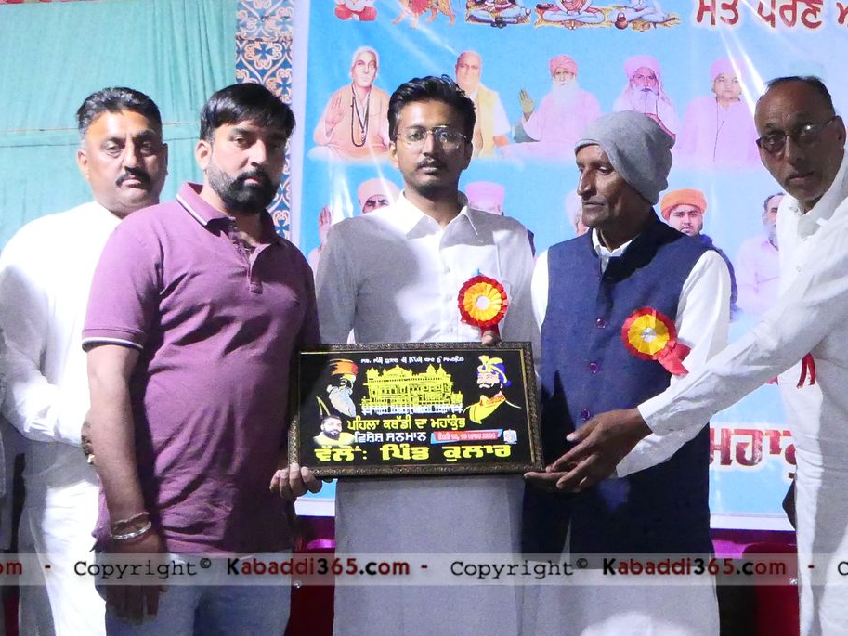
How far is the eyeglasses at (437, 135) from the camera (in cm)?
383.6
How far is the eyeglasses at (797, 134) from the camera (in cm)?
363.5
